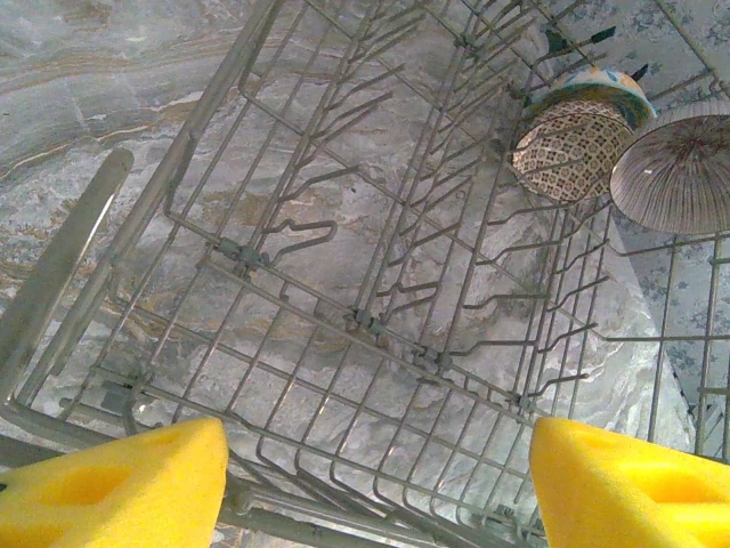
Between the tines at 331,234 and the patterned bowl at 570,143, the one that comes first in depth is the tines.
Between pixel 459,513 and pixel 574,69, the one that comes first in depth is pixel 459,513.
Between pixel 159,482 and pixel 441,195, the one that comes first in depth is pixel 159,482.
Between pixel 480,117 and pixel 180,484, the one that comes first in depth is pixel 180,484.
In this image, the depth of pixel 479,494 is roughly 42.5 cm.
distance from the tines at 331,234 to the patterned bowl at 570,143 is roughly 26.1 cm
